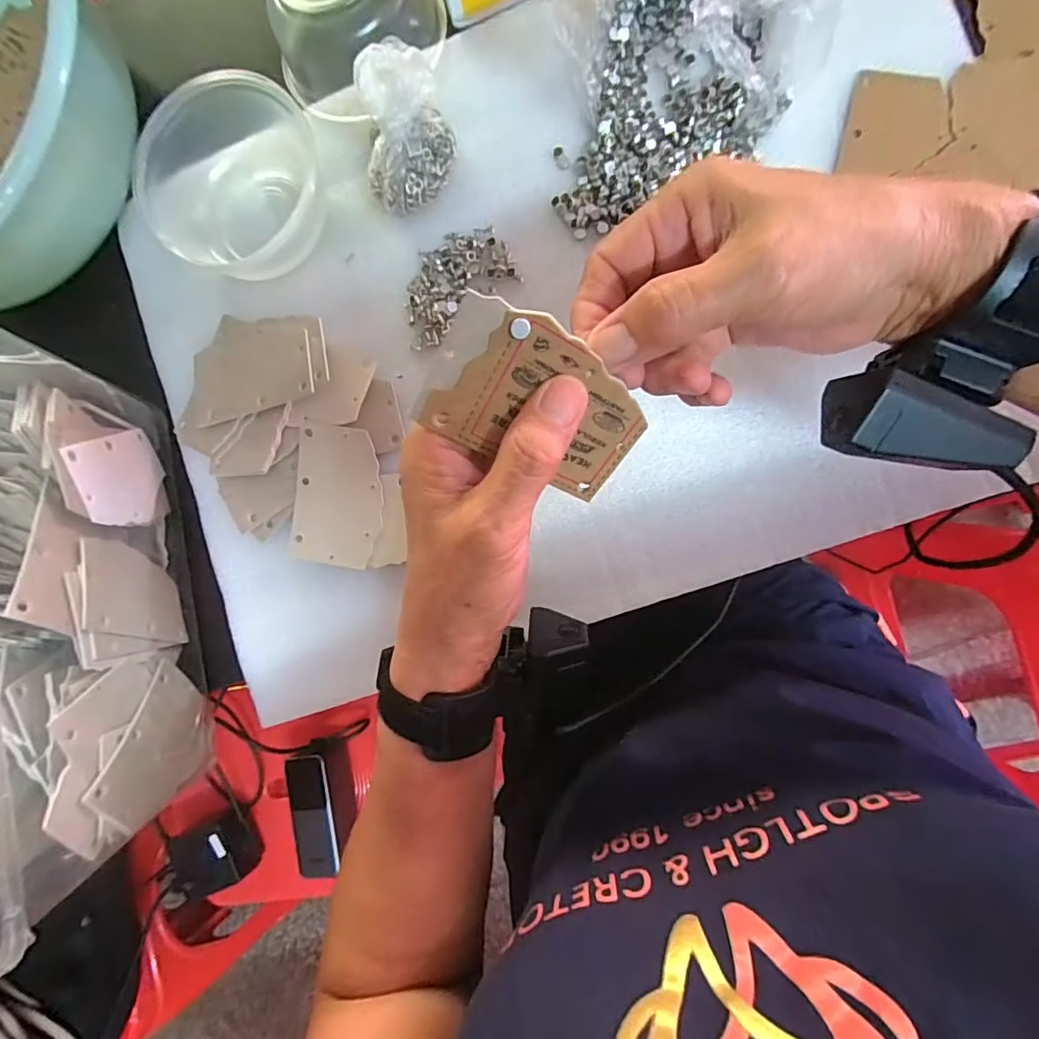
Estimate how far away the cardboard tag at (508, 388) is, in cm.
20.2
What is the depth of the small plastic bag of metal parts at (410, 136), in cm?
30.9
